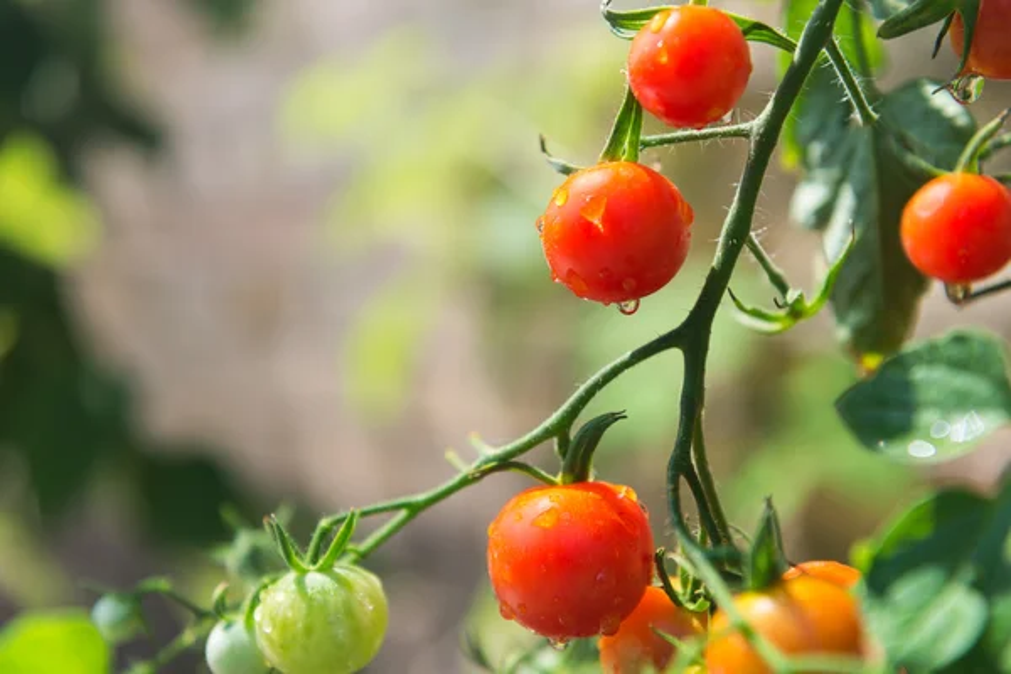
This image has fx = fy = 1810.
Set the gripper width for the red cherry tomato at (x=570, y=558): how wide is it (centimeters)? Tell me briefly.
Somewhere near 2.5 cm.
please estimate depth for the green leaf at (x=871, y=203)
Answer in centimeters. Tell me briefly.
Estimated at 33.3 cm.
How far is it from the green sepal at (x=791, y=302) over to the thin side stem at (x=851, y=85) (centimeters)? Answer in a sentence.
They're about 3.9 cm apart.
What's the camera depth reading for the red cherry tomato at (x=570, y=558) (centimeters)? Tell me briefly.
Approximately 27.1 cm.
